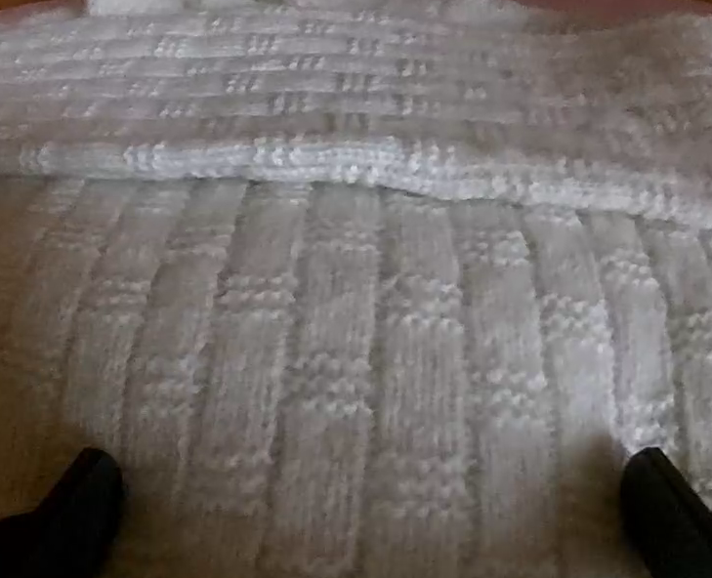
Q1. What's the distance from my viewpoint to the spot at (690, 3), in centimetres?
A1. 37.7 centimetres

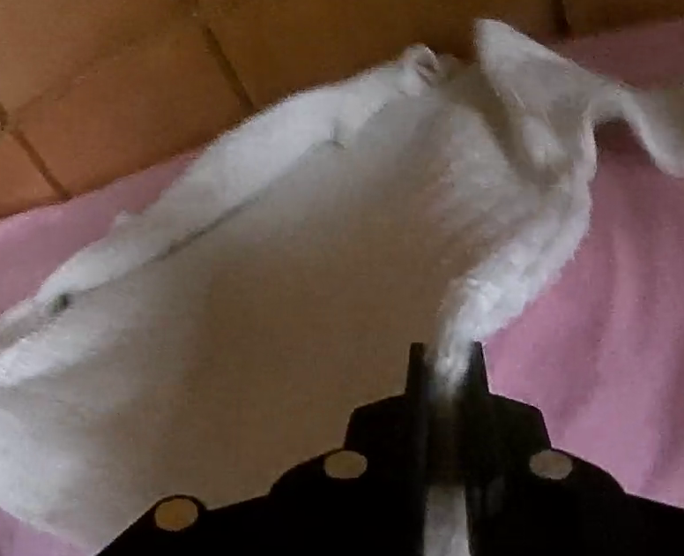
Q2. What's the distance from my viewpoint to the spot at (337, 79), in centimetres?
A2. 57.4 centimetres

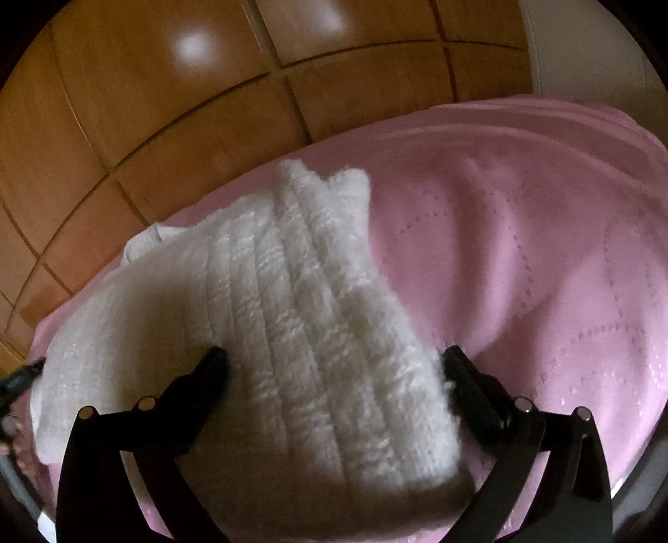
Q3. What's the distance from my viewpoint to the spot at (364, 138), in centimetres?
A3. 37.6 centimetres

